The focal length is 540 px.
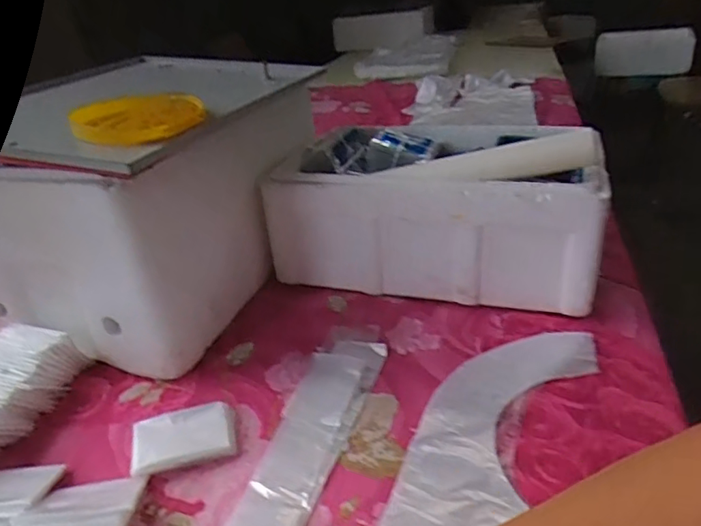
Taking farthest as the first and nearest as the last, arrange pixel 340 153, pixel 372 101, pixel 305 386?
pixel 372 101
pixel 340 153
pixel 305 386

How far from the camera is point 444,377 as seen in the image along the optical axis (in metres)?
0.559

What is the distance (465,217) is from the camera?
589 mm

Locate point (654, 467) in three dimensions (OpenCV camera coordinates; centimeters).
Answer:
(17.5, 11.8, 31.3)

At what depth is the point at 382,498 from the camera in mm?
441

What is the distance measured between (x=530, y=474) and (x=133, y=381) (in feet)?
1.344

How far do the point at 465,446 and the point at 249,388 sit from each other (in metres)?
0.226

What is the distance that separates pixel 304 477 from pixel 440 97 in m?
1.265

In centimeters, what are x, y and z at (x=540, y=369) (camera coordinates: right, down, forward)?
(19.2, 10.8, 55.1)

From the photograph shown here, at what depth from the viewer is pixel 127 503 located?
42.3cm

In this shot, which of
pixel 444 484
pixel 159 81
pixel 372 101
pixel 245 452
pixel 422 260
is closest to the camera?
pixel 444 484

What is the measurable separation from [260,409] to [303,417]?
4.8 cm

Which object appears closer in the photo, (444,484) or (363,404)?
(444,484)

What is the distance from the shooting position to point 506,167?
0.599 m

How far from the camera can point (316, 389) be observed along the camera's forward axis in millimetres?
551

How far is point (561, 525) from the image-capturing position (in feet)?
0.987

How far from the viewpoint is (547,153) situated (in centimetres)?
59.6

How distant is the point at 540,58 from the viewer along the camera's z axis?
2.267m

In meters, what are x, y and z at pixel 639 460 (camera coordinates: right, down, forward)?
(0.172, 0.118, 0.323)

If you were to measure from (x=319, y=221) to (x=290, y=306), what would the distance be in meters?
0.113

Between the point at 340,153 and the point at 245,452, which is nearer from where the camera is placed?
the point at 245,452

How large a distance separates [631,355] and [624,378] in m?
0.040

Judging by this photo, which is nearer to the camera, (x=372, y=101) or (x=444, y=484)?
(x=444, y=484)
